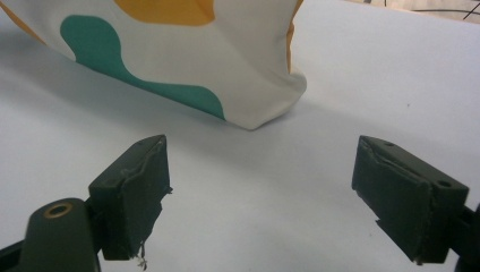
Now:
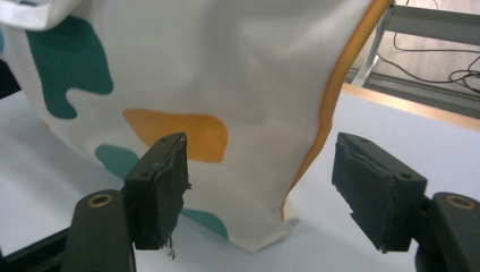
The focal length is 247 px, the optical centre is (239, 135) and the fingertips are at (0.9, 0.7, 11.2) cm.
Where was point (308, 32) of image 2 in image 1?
out of view
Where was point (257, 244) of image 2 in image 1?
[257, 119]
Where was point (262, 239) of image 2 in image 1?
[262, 113]
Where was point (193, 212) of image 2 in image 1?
[180, 89]
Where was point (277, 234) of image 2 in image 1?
[281, 105]
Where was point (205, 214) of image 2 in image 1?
[195, 90]
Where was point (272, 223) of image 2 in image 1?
[274, 92]
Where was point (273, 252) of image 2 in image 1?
[275, 129]
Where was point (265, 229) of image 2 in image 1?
[266, 100]
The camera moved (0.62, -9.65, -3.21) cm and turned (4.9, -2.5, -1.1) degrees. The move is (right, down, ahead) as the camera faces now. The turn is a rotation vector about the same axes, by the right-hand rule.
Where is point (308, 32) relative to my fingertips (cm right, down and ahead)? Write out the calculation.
Match in image 1: out of view, so can't triangulate
Depth by eye: about 10.6 cm
Right of the camera = (x - centre x) * depth / focal length = (308 - 239) * 10.6 / 247 = 3.0 cm
Down from the camera = (y - centre y) * depth / focal length = (32 - 135) * 10.6 / 247 = -4.4 cm
From the fingertips = (right, down, depth) - fingertips = (3.0, -4.4, 10.6) - (0.9, 0.7, 11.2) = (2.1, -5.1, -0.6) cm
Between the fingers? no
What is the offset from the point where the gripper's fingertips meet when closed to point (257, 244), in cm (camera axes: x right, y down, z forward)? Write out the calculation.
Match in image 1: (257, 119)
Lens distortion: small
With the camera's turn undone = (257, 119) rotated by (-4.9, 2.5, 1.1) degrees = (268, 141)
Parallax in y = 141 - 244 = -103 px
Pixels from centre = 141 - 135 = 6 px
Depth = (focal length * move down - pixels from centre * move ahead) / parallax = (247 * (-9.65) - 6 * (-3.21)) / (-103) = (-2383.55 - (-19.26)) / (-103) = -2364.29 / (-103) = 23.0 cm
Right of the camera = (x - centre x) * depth / focal length = (257 - 239) * 23.0 / 247 = 1.7 cm
Down from the camera = (y - centre y) * depth / focal length = (244 - 135) * 23.0 / 247 = 10.1 cm
From the fingertips = (right, down, depth) - fingertips = (1.7, 10.1, 23.0) - (0.9, 0.7, 11.2) = (0.8, 9.4, 11.8) cm
Between the fingers? no
